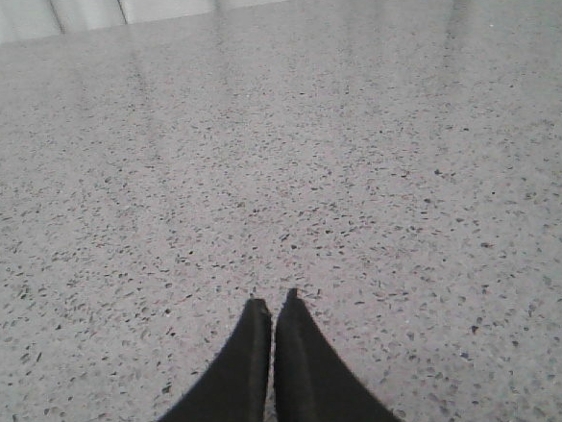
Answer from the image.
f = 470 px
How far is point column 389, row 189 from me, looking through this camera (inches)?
About 8.8 inches.
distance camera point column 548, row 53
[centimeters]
About 33.6 centimeters.
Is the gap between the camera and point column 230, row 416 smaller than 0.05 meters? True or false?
False.
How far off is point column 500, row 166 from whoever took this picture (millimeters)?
About 231 millimeters.
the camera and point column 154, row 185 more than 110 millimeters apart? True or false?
True.
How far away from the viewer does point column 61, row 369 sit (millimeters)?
About 163 millimeters.
